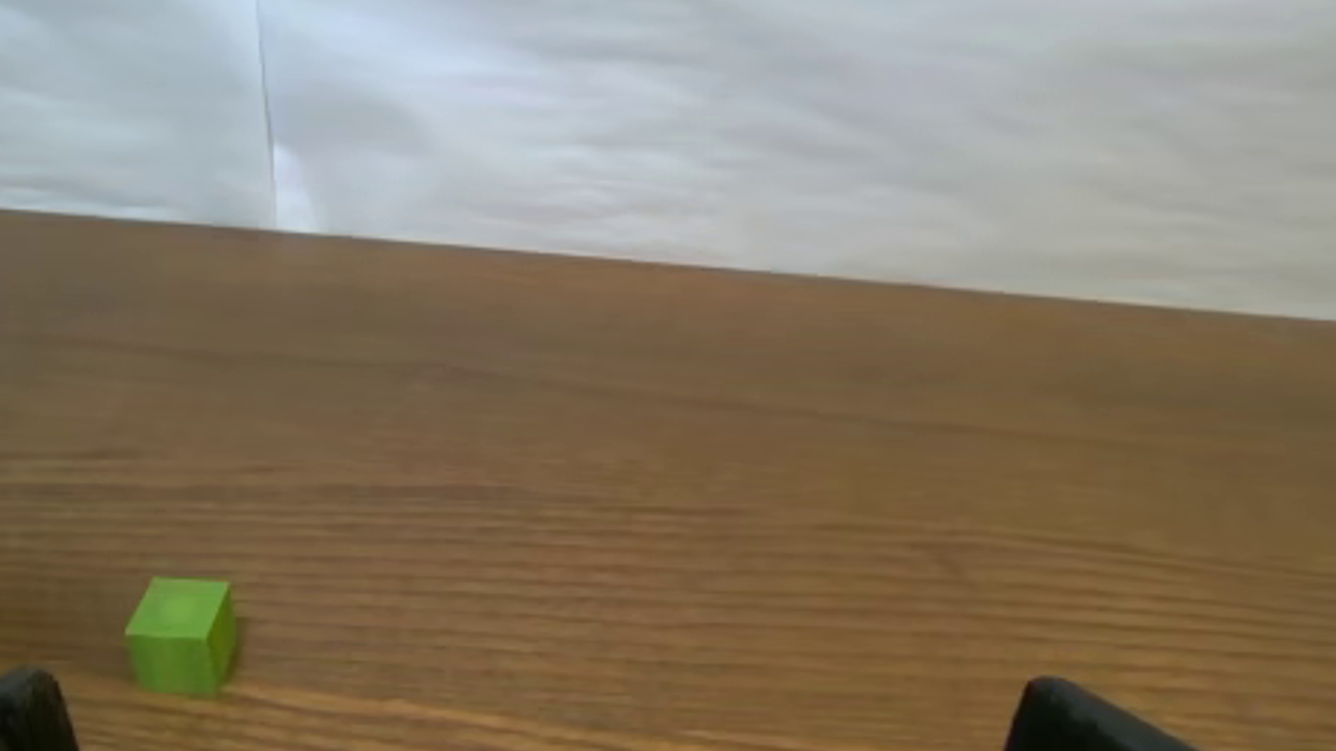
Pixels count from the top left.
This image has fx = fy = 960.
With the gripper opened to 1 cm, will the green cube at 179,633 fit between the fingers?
no

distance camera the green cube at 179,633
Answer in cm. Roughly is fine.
30

